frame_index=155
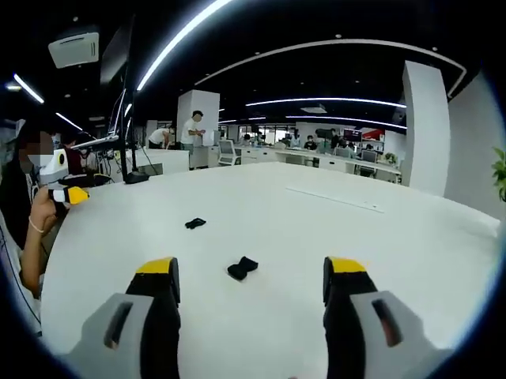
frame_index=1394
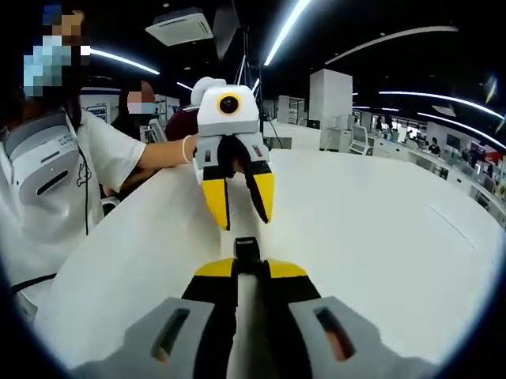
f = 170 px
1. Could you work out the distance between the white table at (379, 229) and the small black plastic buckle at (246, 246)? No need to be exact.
~17 cm.
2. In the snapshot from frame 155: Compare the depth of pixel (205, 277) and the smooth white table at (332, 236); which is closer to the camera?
Pixel (205, 277).
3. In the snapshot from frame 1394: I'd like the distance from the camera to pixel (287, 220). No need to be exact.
~19 cm.
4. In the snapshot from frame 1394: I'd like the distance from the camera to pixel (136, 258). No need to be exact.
~12 cm.
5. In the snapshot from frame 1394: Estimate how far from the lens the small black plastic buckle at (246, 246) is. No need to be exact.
~14 cm.
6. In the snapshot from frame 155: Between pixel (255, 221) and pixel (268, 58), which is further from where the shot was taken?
Pixel (268, 58).
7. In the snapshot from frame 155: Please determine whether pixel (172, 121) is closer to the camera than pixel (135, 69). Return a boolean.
False
